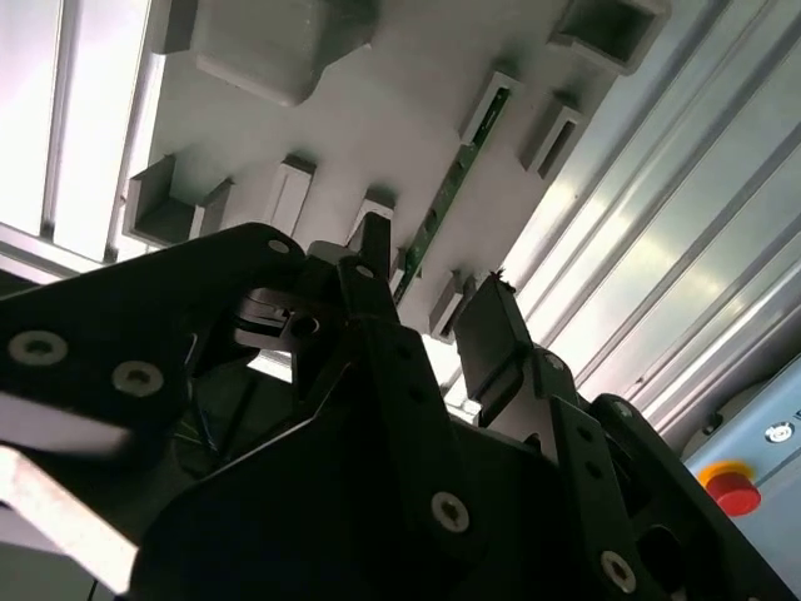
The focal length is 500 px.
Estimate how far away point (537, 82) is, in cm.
24.2
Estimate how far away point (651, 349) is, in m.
0.333
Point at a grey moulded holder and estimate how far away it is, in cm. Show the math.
Pixel: (159, 219)
Opposite edges: (128, 191), (222, 216)
Apparent size = sqrt((222 - 128)^2 + (216 - 191)^2) = 97 px
Actual size ≈ 4.8 cm
Distance = focal length * actual size / apparent size = 500 * 4.8 / 97 = 24.7 cm
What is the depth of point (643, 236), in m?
0.290
